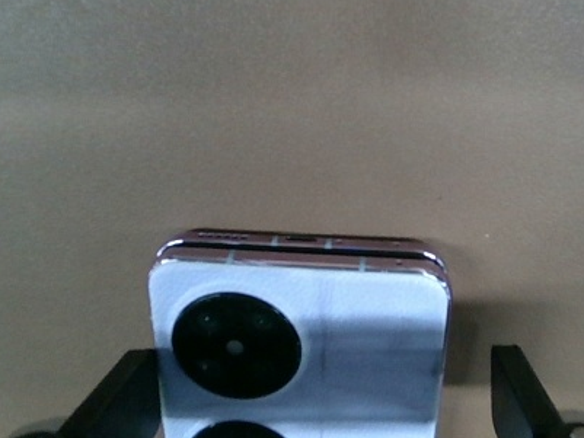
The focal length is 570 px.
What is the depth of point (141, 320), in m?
0.154
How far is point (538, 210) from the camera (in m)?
0.139
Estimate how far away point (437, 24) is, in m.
0.125
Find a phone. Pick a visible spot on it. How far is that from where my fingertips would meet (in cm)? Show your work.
Where the fingertips would meet: at (326, 357), depth ≈ 16.4 cm
Phone: at (303, 342), depth ≈ 13.3 cm
Forward = object depth - fingertip depth = 13.3 - 16.4 = -3.1 cm
Right of the fingertips ≈ -0.3 cm
Down from the fingertips ≈ -1.4 cm
Distance = √(forward² + right² + down²) = √((-3.1)² + (-0.3)² + (-1.4)²) = 3.4 cm
